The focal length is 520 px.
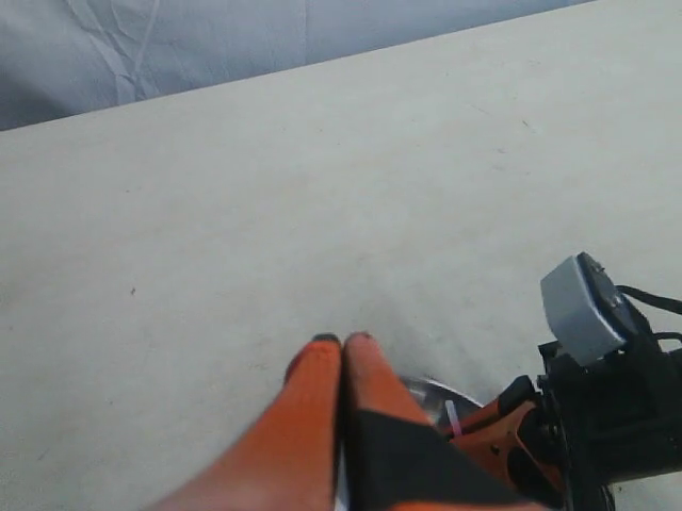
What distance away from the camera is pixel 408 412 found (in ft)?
0.27

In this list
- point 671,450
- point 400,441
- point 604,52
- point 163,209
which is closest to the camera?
point 400,441

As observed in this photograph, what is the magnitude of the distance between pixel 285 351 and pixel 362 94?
326 mm

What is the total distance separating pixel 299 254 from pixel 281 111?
188 mm

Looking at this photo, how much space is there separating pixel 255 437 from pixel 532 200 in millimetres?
515

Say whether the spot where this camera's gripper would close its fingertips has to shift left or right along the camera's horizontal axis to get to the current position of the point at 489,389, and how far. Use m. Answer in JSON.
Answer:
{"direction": "right", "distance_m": 0.117}

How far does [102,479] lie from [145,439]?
0.04 m

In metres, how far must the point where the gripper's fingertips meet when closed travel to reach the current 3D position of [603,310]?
0.17

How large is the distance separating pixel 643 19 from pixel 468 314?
596 millimetres

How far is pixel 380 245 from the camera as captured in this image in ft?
1.60

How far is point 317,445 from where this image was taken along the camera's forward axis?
0.240 feet

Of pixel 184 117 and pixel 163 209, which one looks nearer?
pixel 163 209

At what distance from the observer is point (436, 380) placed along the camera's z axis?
41.6cm

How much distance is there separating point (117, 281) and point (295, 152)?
0.701 ft

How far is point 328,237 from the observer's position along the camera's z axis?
0.49 metres

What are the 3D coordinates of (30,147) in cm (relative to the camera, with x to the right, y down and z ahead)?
(-29.6, -8.1, 50.8)

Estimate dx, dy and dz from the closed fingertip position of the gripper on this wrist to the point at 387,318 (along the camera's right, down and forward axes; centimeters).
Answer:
(3.9, 4.2, 32.6)

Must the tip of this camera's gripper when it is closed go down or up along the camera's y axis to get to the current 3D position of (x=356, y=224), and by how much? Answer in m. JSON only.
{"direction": "up", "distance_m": 0.039}

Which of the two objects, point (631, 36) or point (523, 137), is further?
point (631, 36)

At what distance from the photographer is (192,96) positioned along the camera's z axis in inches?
22.59

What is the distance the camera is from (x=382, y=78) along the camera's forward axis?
2.063ft

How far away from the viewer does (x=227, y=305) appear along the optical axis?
1.434ft

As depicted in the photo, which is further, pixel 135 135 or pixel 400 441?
pixel 135 135

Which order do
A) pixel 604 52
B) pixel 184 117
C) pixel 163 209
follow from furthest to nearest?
pixel 604 52, pixel 184 117, pixel 163 209

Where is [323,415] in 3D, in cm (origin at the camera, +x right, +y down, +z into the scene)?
(-0.2, 2.9, 8.2)

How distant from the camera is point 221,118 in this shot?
56.0cm

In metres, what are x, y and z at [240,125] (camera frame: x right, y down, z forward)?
(-0.105, -0.114, 0.558)
